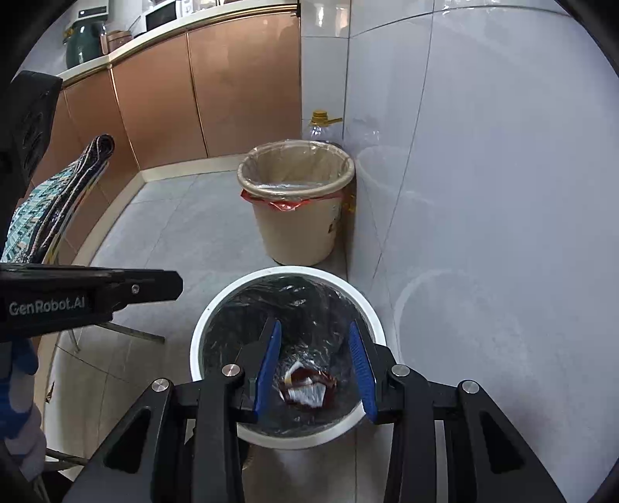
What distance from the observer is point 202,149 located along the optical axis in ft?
3.06

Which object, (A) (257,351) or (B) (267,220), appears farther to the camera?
(B) (267,220)

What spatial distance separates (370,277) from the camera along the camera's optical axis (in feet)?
1.29

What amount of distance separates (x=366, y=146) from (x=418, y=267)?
28.8cm

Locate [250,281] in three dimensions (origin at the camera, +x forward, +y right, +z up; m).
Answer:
(0.334, -0.093, -0.025)

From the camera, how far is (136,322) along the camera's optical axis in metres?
0.55

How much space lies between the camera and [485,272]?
0.11m

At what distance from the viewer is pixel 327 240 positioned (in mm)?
622

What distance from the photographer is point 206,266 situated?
68.5cm

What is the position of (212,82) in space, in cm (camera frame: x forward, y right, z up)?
(68.3, -41.3, 72.4)

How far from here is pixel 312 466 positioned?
36.2cm

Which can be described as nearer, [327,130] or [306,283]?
[306,283]

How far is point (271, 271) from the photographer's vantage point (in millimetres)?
345

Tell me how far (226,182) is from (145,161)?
52.2 centimetres

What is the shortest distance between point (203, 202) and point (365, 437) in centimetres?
97.5

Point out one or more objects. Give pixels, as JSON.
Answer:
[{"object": "zigzag-patterned cloth", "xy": [58, 193]}]

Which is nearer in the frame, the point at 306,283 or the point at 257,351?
the point at 257,351

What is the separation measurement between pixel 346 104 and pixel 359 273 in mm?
526
